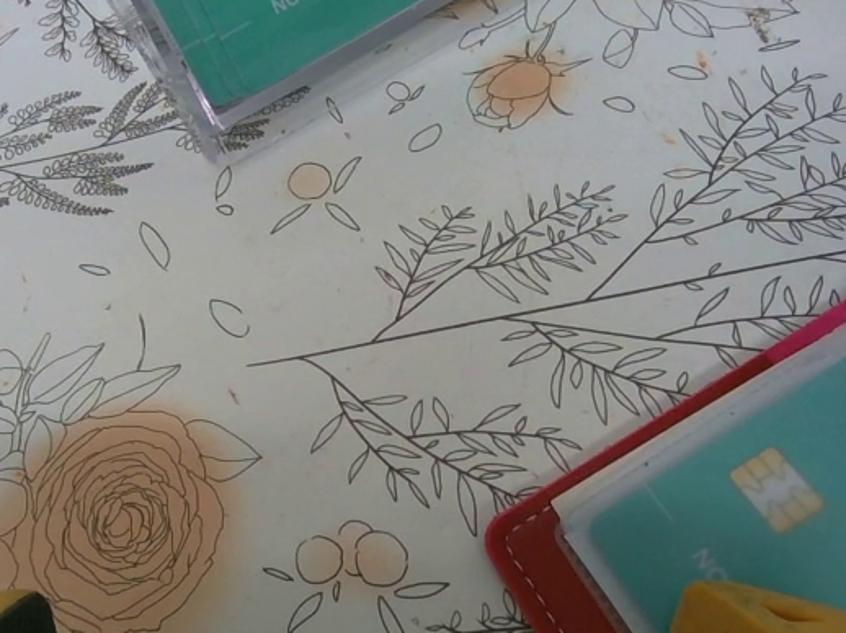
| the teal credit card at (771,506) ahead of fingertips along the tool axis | 0.4 in. |
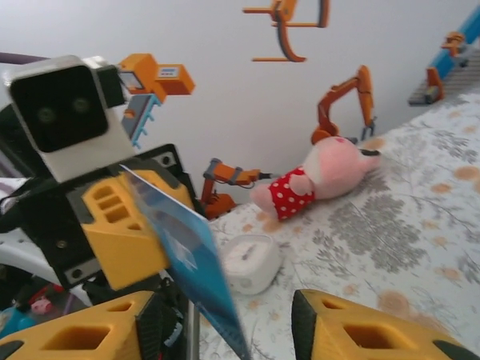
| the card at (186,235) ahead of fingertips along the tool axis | 0.3 in. |
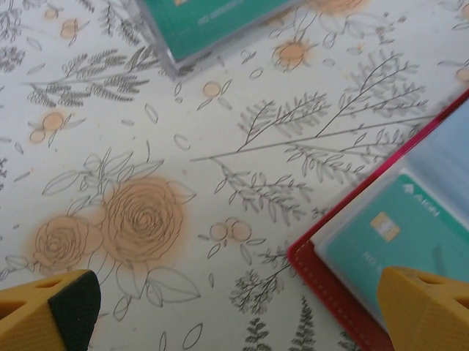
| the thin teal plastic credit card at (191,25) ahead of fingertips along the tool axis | 3.7 in. |
